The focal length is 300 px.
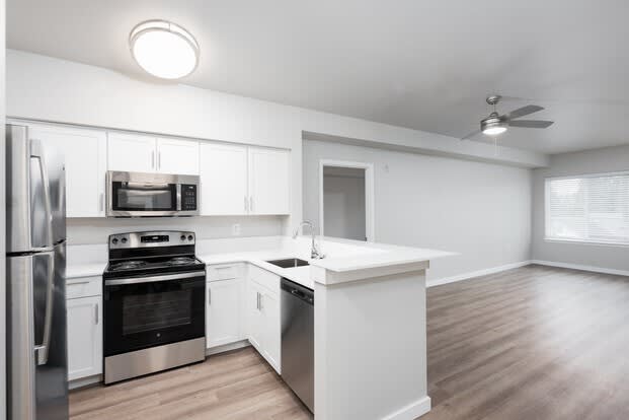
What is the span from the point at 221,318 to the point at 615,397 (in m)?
3.21

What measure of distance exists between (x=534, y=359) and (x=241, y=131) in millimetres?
3662

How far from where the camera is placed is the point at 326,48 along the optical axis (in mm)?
2352

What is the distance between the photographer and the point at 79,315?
7.55ft

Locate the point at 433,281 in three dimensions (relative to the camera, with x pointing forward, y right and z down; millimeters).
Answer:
(5258, 2099, 1265)

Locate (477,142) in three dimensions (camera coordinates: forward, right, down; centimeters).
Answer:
(549, 302, -125)

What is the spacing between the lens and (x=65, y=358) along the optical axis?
1568mm

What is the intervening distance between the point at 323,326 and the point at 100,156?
96.0 inches

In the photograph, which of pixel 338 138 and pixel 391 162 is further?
pixel 391 162

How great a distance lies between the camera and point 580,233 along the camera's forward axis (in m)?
6.56

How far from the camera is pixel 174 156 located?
294 cm

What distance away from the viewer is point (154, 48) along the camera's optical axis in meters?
2.05

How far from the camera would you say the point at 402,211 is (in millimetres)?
4969

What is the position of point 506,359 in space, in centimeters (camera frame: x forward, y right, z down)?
(275, 178, 139)

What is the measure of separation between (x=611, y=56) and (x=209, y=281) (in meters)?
3.96

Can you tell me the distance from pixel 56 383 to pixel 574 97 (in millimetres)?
5080

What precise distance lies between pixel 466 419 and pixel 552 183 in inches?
283

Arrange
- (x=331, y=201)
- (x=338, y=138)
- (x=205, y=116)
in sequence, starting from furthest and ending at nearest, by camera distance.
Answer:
(x=331, y=201) → (x=338, y=138) → (x=205, y=116)

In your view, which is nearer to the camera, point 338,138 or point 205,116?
point 205,116

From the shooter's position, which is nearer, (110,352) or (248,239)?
(110,352)

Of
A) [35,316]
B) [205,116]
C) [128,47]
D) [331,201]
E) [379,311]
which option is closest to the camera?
[35,316]

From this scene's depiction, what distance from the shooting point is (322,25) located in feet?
6.79

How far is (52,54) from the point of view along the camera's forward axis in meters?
2.41
